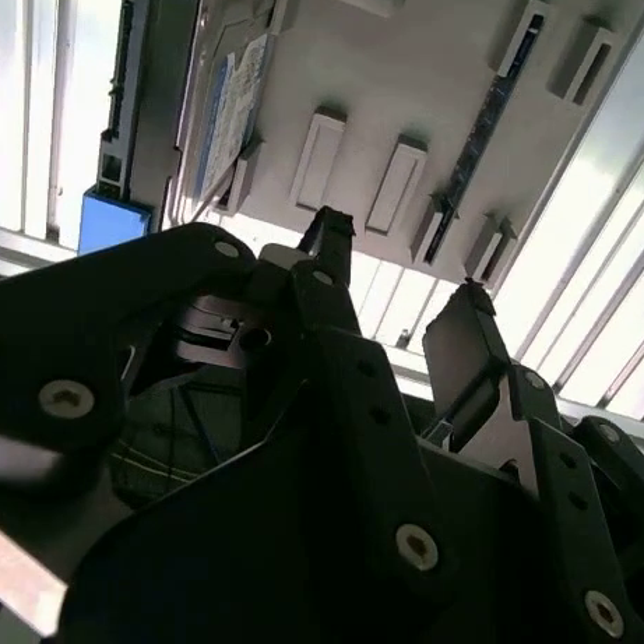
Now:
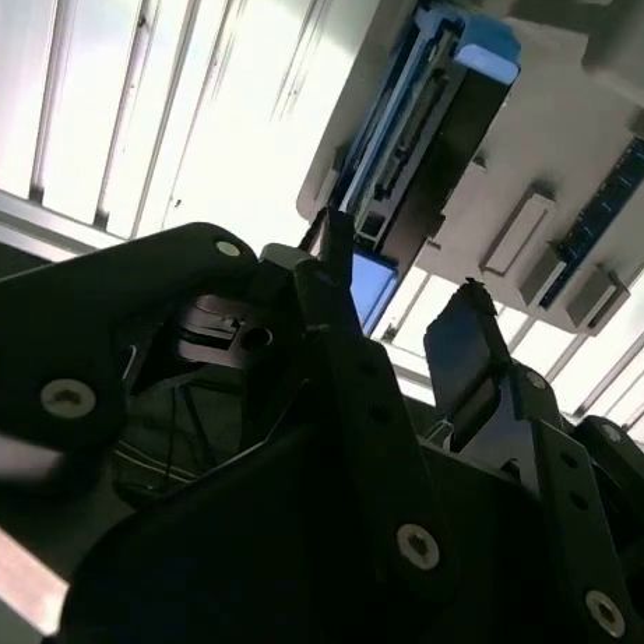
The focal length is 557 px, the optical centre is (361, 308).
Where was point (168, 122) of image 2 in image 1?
[32, 108]
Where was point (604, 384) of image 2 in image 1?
[528, 341]
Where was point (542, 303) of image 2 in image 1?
[427, 258]
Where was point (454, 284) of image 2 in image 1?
hidden
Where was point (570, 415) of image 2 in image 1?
hidden
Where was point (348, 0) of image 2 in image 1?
out of view
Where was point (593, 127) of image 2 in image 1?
[450, 67]
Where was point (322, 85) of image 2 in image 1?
hidden
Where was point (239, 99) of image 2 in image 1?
[95, 78]
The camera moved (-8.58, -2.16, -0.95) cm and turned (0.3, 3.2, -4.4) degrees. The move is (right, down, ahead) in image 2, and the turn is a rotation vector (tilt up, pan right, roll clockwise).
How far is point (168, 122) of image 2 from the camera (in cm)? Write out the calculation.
Same point in image 1: (32, 108)
Lens distortion: small
Corrected for the turn = (32, 108) rotated by (-0.3, -3.2, 4.4) degrees = (6, 78)
Parallax in x = 6 − 168 = -162 px
Pixels from centre = 6 − 361 = -355 px
Depth = (focal length × move right − pixels from centre × move ahead) ÷ parallax = (557 × (-8.58) − (-355) × (-0.95)) ÷ (-162) = (-4779.06 − 337.25) ÷ (-162) = -5116.31 ÷ (-162) = 31.6 cm
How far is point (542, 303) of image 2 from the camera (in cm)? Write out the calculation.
Same point in image 1: (427, 258)
Lens distortion: small
Corrected for the turn = (427, 258) rotated by (-0.3, -3.2, 4.4) degrees = (399, 265)
Parallax in x = 399 − 542 = -143 px
Pixels from centre = 399 − 361 = 38 px
Depth = (focal length × move right − pixels from centre × move ahead) ÷ parallax = (557 × (-8.58) − 38 × (-0.95)) ÷ (-143) = (-4779.06 − (-36.1)) ÷ (-143) = -4742.96 ÷ (-143) = 33.2 cm
